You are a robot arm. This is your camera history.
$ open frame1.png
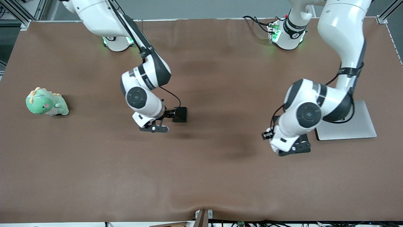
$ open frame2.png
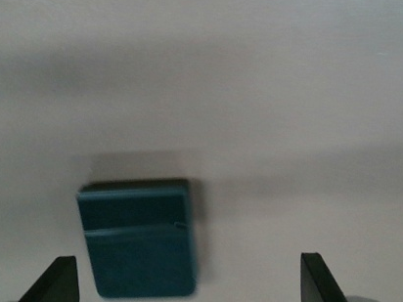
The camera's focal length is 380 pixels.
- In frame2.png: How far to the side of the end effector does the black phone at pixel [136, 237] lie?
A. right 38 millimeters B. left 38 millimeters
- B.
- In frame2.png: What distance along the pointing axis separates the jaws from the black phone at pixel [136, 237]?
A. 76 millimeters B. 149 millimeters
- A.
